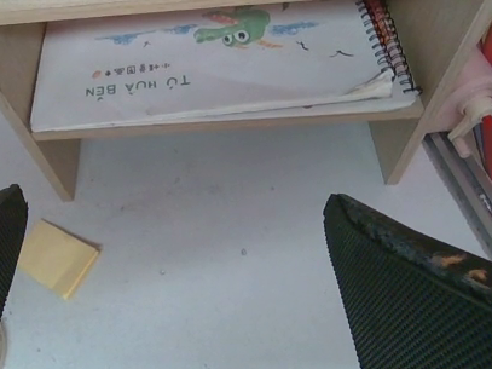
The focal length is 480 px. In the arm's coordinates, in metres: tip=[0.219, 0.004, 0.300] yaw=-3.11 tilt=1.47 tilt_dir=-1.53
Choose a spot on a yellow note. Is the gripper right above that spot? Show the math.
Yellow note: pixel (56, 258)
Where the gripper would land: (213, 366)
Gap right in the image ≈ -0.146 m
Gap up in the image ≈ 0.095 m
Image right, in the arm's axes = (cos(yaw), sin(yaw)) = (cos(-3.11), sin(-3.11)) = (-1.000, -0.032)
Image up, in the arm's axes = (-sin(yaw), cos(yaw)) = (0.032, -1.000)
Move = gap right × image right + gap up × image up = -0.146 × (-1.000, -0.032) + 0.095 × (0.032, -1.000) = (0.149, -0.090) m
Target = tip + move = (0.219, 0.004) + (0.149, -0.090) = (0.368, -0.086) m
Length of the move = √(0.149² + (-0.090)²) = 0.174 m
Lined up (within 0.02 m)? 0.174 ≥ 0.02, so no
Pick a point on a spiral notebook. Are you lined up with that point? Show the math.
Spiral notebook: pixel (279, 61)
Where the gripper would land: (213, 366)
Gap right in the image ≈ 0.064 m
Gap up in the image ≈ 0.200 m
Image right, in the arm's axes = (cos(yaw), sin(yaw)) = (cos(-3.11), sin(-3.11)) = (-1.000, -0.032)
Image up, in the arm's axes = (-sin(yaw), cos(yaw)) = (0.032, -1.000)
Move = gap right × image right + gap up × image up = 0.064 × (-1.000, -0.032) + 0.200 × (0.032, -1.000) = (-0.058, -0.202) m
Target = tip + move = (0.219, 0.004) + (-0.058, -0.202) = (0.161, -0.198) m
Length of the move = √((-0.058)² + (-0.202)²) = 0.210 m
Lined up (within 0.02 m)? 0.210 ≥ 0.02, so no
